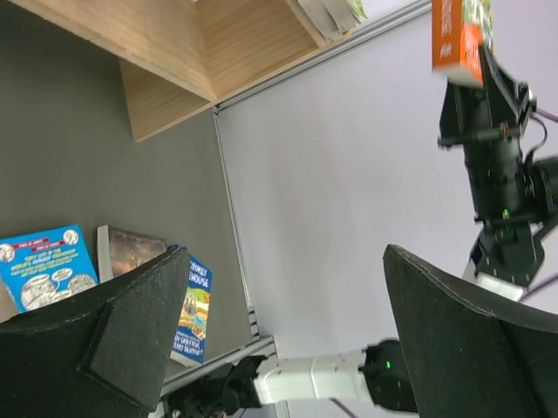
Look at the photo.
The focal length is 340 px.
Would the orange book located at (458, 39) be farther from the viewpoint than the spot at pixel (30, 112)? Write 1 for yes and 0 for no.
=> 0
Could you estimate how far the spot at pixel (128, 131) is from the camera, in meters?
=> Approx. 0.684 meters.
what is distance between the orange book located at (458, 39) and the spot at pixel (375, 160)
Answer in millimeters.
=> Approx. 614 millimeters.
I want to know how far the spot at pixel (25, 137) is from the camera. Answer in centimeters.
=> Approx. 49.7 centimeters.
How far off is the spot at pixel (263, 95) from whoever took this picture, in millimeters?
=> Approx. 1042 millimeters.
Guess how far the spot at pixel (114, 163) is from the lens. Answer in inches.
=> Approx. 24.8 inches.
